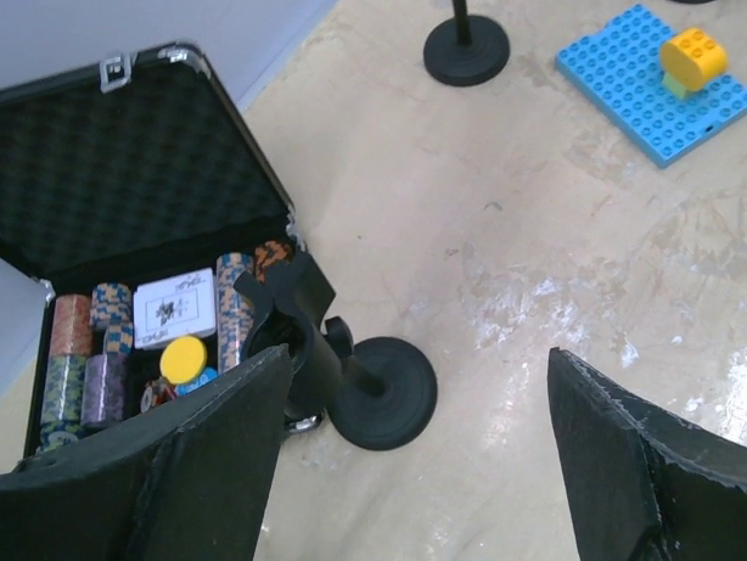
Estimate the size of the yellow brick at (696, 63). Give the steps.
True size: about 5.7 cm
Endpoints: (677, 35), (708, 80)
Size in the image = sqrt((708 - 677)^2 + (80 - 35)^2) = 55 px
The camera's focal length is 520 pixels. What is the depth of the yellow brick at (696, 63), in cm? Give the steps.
Distance = focal length * true size / size in the image = 520 * 5.7 / 55 = 53.9 cm
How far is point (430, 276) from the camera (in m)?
0.557
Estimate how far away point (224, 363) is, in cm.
50.1
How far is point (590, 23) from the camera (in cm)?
65.7
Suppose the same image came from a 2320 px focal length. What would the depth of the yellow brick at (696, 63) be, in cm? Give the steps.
Distance = focal length * true size / size in the image = 2320 * 5.7 / 55 = 240.4 cm
